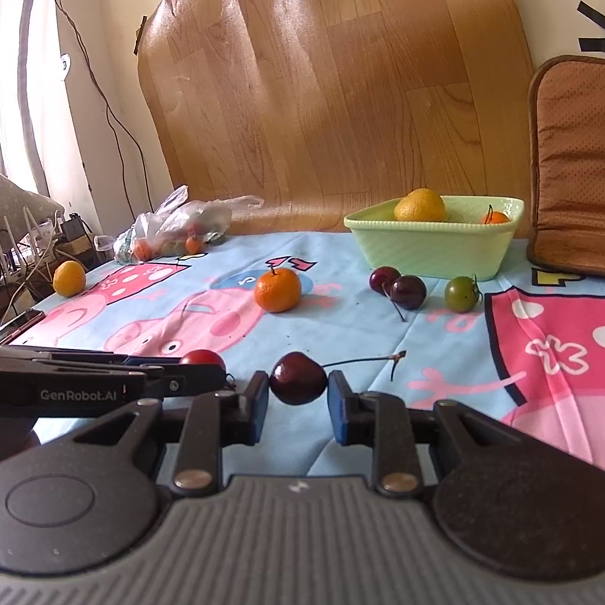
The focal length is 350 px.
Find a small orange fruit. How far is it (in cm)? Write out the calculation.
Position in the image: (277, 293)
Endpoints: (254, 290), (301, 290)
Size in the image = 301 − 254 = 47 px
Actual size ≈ 4.0 cm
Depth = focal length × actual size ÷ size in the image = 350 × 4.0 ÷ 47 = 29.8 cm
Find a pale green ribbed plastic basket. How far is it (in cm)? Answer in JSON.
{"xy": [451, 248], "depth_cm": 27.3}
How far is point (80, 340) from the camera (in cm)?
33.9
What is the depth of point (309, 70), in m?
0.446
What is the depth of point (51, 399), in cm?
11.1
